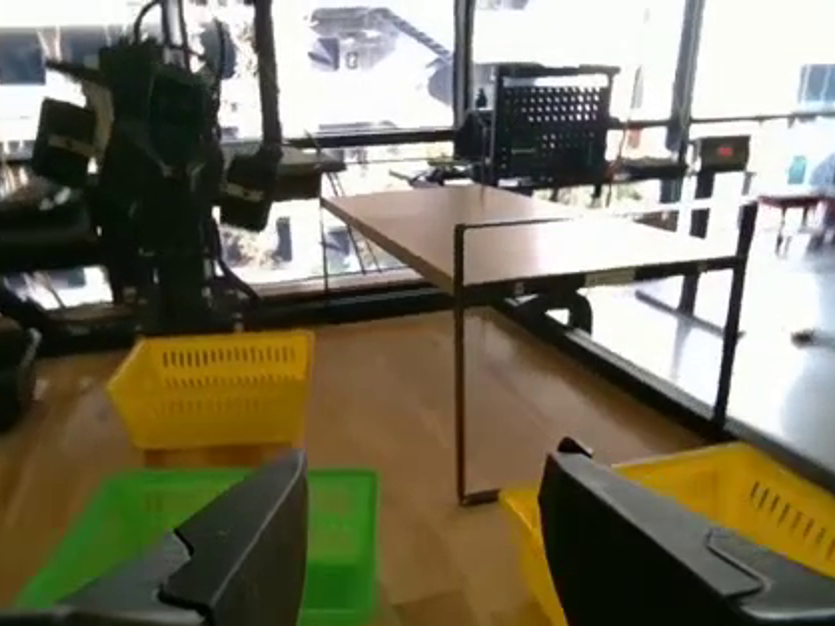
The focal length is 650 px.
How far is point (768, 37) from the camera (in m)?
4.00
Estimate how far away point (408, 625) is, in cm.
32.9
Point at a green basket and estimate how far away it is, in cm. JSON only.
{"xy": [144, 501], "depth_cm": 37.2}
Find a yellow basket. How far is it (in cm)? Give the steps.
Location: (206, 391)
Endpoints: (110, 394), (308, 387)
Apparent size = sqrt((308 - 110)^2 + (394 - 387)^2) = 198 px
True size ≈ 14.6 cm
Distance from the camera = focal length * true size / apparent size = 650 * 14.6 / 198 = 47.9 cm
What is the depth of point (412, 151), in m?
3.70
